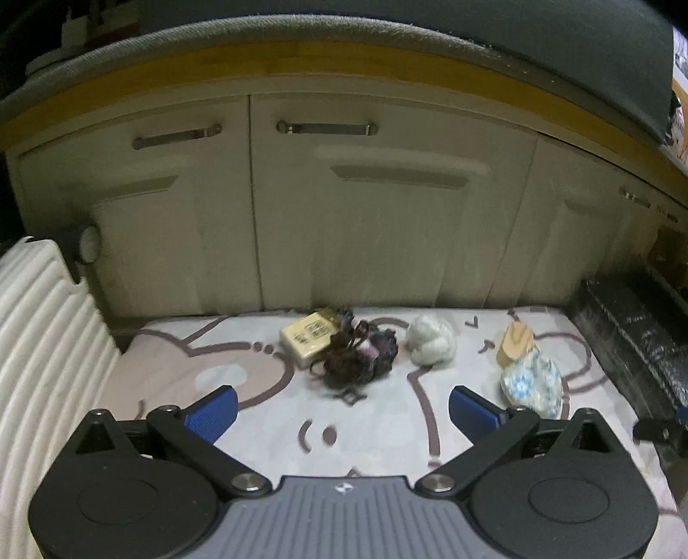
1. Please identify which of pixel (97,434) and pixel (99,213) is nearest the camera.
pixel (97,434)
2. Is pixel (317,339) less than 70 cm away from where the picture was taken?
yes
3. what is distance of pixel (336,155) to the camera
31.7 cm
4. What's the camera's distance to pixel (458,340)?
38.8 cm
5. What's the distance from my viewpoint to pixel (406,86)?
26.5 cm
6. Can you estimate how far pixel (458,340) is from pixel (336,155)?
26.8 cm
